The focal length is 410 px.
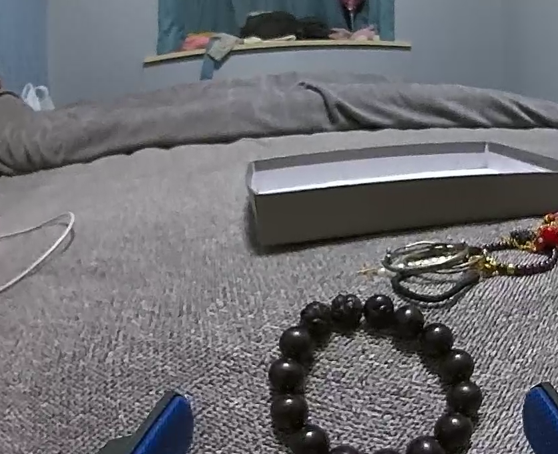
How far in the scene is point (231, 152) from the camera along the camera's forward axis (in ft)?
2.497

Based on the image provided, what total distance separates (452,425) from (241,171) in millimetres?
495

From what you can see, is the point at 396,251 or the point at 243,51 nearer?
the point at 396,251

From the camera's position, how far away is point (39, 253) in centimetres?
36.2

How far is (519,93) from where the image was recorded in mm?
2237

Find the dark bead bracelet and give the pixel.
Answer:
(376, 393)

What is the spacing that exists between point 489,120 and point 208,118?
0.663 meters

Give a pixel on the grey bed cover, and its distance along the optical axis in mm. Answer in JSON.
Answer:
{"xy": [93, 345], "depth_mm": 178}

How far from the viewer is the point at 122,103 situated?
1095mm

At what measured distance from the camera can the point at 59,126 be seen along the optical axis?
0.995 metres

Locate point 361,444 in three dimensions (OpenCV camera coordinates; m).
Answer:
(0.028, 0.078, 0.132)

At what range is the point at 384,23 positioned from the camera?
7.649 ft

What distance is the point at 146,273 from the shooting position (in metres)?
0.276

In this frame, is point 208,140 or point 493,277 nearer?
point 493,277

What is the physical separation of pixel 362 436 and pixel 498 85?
290.5 centimetres

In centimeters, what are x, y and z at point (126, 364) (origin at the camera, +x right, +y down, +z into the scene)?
(-6.9, 5.7, 16.5)

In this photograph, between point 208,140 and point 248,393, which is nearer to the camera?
point 248,393

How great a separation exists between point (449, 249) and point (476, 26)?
2.731 meters

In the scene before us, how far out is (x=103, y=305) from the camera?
0.213 m
